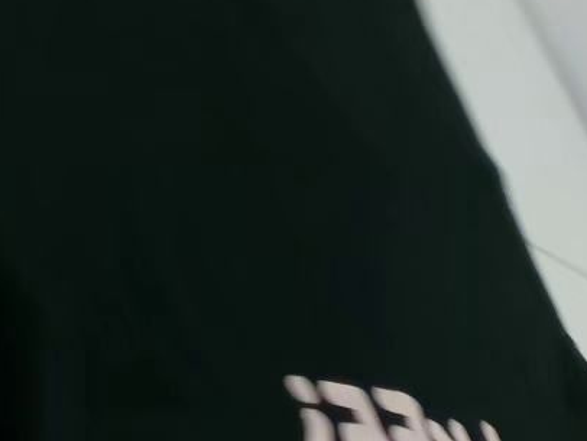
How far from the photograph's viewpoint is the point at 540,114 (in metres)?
0.938

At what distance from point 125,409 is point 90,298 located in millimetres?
39

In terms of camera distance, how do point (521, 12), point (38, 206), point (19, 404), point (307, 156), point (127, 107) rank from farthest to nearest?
point (521, 12) > point (307, 156) > point (127, 107) > point (38, 206) > point (19, 404)

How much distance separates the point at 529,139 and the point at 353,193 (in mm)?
424

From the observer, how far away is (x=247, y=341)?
33.7 centimetres

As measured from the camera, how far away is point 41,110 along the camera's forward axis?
0.316 meters

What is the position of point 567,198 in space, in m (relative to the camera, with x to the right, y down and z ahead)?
(0.261, -0.021, 0.848)

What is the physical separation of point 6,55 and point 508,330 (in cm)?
35.4

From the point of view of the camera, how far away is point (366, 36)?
0.635m

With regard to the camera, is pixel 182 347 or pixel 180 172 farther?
pixel 180 172

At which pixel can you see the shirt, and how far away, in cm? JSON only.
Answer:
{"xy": [193, 177], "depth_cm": 36.9}

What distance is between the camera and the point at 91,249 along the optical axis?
0.297 meters

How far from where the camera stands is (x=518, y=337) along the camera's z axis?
0.556 meters

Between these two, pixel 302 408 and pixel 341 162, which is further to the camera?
pixel 341 162

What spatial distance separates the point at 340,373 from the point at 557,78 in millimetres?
812

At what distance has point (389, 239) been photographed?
0.488 metres

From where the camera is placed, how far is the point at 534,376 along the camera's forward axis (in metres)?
0.542

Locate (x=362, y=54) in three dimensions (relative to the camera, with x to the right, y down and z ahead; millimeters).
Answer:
(47, -115, 613)
